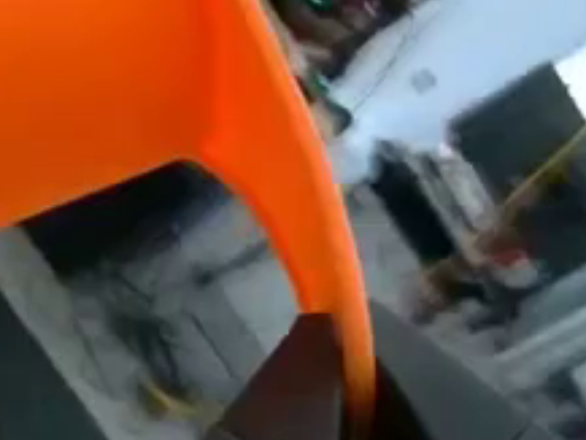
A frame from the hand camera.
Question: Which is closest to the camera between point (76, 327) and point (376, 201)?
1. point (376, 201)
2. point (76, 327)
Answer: 2.

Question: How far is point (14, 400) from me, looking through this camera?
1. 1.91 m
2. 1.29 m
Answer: 1.

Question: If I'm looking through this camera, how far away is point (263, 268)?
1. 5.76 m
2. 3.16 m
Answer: 2.

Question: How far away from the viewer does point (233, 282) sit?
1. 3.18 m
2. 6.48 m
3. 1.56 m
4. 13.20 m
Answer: 1.

